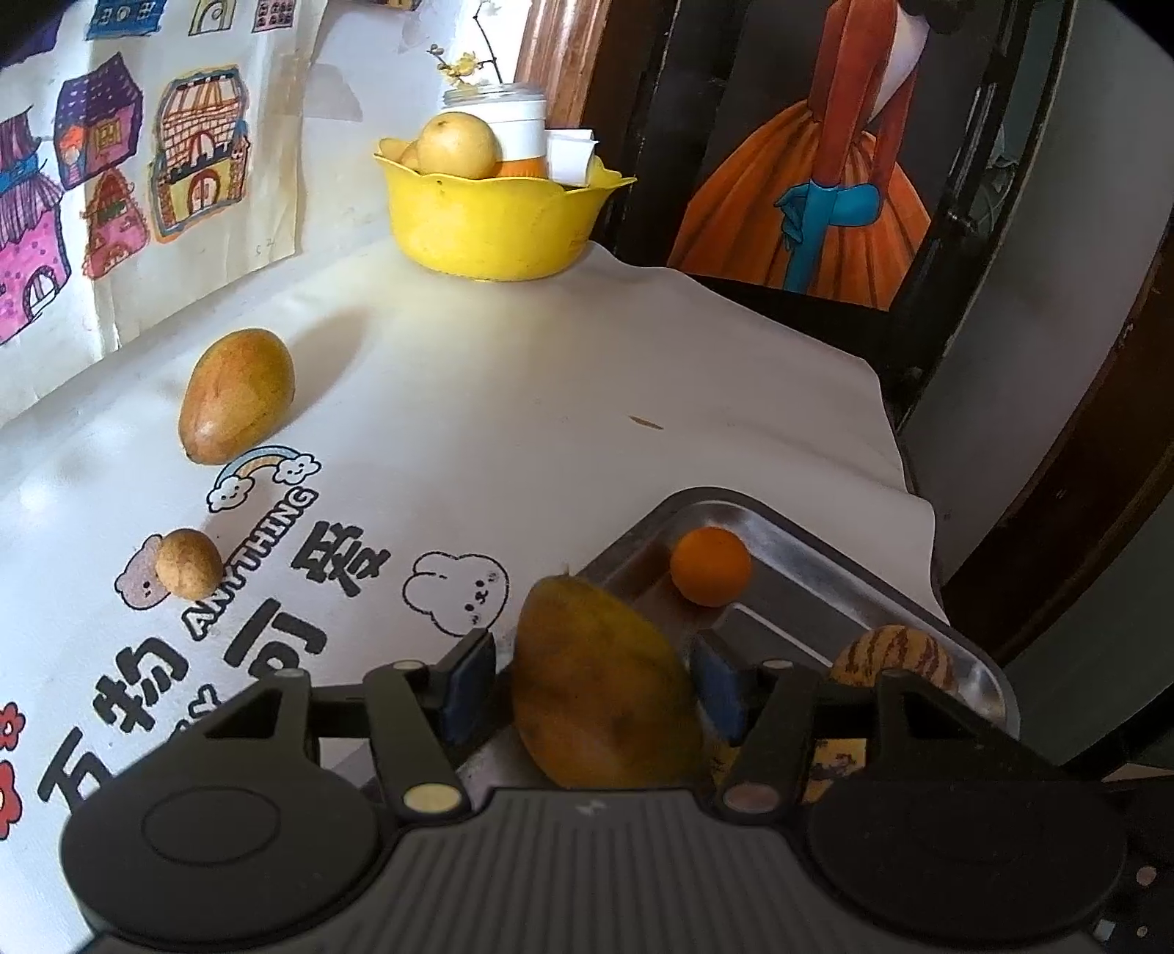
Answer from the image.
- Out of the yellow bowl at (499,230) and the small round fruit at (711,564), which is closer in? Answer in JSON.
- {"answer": "small round fruit"}
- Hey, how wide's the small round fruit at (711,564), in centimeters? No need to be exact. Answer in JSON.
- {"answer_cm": 3}
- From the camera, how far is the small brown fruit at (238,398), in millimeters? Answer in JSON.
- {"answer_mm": 200}
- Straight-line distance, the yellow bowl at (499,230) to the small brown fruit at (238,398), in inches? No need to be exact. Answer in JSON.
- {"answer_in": 9}
